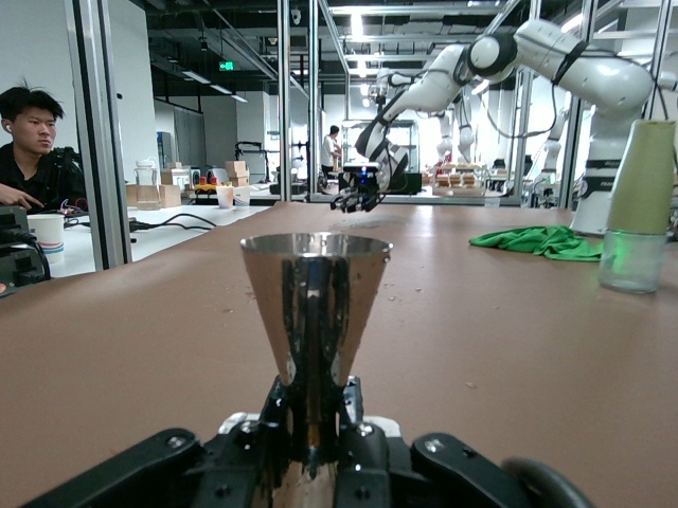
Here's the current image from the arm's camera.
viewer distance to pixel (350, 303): 4.3 inches
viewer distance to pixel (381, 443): 4.5 inches
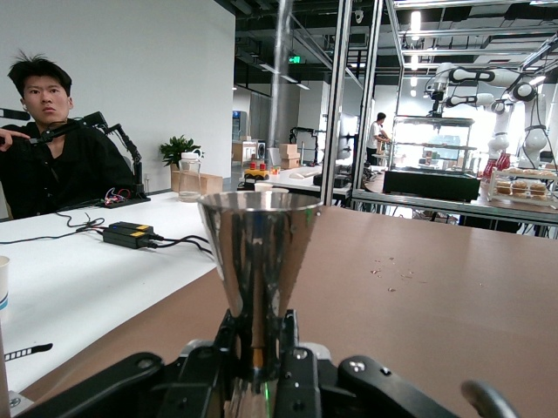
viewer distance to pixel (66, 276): 24.6 inches
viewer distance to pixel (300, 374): 4.2 inches
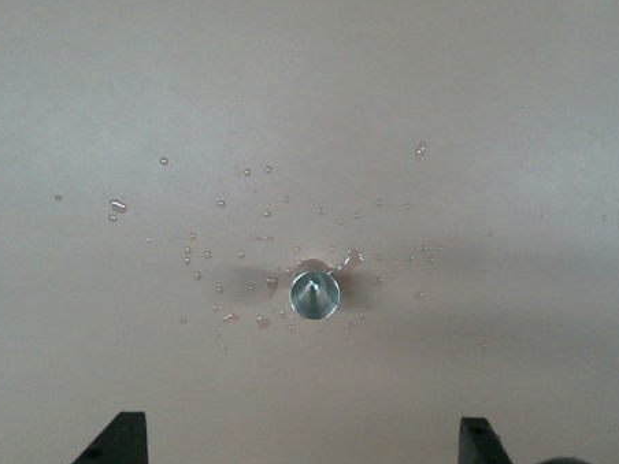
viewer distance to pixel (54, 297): 24.7 inches
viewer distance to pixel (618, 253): 24.3 inches
